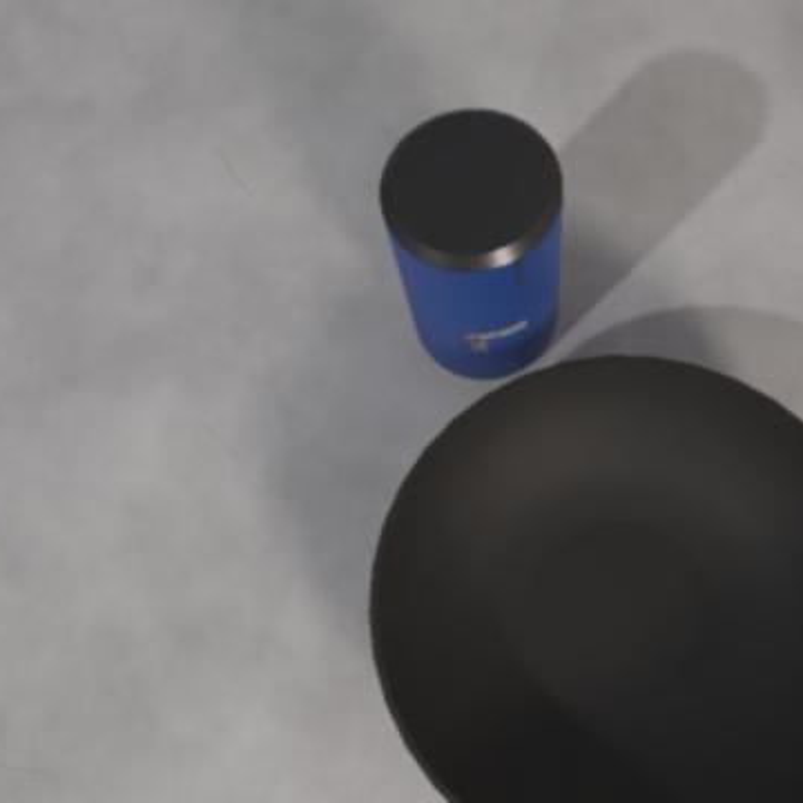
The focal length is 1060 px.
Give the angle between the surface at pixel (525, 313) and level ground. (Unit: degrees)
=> 90
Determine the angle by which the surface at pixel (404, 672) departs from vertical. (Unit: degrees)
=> 28
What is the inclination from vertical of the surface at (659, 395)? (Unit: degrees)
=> 31
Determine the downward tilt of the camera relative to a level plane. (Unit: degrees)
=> 70
